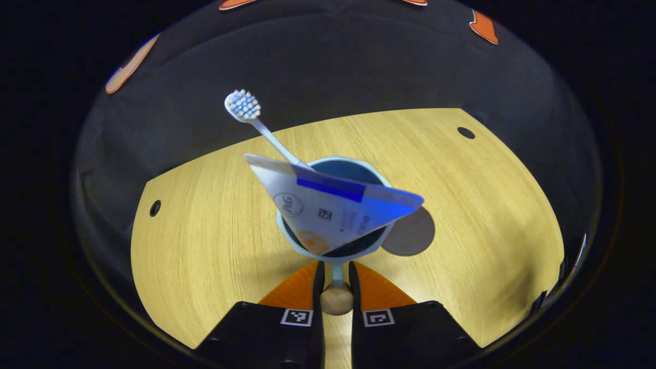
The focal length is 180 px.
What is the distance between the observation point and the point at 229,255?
26.5cm

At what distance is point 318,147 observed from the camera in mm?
397

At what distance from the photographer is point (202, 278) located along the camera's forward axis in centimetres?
23.2

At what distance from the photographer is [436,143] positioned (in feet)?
1.28

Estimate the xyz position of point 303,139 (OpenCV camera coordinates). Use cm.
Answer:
(-6.0, -12.2, 41.0)

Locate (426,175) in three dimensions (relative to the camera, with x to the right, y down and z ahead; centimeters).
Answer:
(20.9, -2.3, 33.3)

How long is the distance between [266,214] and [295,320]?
10.89 inches

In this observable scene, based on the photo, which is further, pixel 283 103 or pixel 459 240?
pixel 283 103

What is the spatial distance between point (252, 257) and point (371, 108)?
46.5 centimetres

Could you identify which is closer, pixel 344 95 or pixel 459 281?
pixel 459 281

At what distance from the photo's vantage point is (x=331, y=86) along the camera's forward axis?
0.32m

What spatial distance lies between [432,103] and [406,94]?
4.65 inches

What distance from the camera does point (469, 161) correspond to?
349 mm

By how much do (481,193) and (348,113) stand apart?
396 millimetres

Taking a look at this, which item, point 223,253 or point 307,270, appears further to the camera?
point 223,253

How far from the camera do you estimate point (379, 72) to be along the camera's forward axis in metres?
0.30

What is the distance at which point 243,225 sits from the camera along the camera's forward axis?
30.3 centimetres

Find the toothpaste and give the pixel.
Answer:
[332,210]

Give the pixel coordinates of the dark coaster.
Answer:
(412,237)

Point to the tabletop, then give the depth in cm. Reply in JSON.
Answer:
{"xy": [200, 251], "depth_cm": 26.8}
